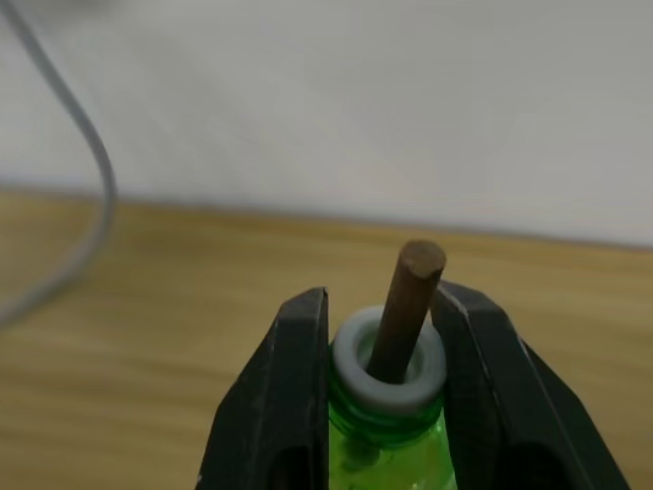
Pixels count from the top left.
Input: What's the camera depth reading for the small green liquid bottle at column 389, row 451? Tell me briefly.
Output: It's about 8.7 centimeters away.
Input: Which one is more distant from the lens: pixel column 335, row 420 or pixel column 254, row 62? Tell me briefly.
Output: Pixel column 254, row 62 is farther.
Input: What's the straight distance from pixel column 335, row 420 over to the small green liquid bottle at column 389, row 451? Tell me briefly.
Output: About 1.2 centimeters, straight-line.
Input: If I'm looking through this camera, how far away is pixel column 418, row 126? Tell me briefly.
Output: Maybe 23.6 centimeters.
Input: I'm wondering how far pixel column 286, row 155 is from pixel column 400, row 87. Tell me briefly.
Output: They're about 8.1 centimeters apart.
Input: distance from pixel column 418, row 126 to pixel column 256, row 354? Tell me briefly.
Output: They're about 18.8 centimeters apart.
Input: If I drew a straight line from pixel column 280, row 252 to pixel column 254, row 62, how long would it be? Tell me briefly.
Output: I'd say 10.4 centimeters.
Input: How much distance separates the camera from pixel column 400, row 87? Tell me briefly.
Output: Roughly 22.0 centimeters from the viewpoint.
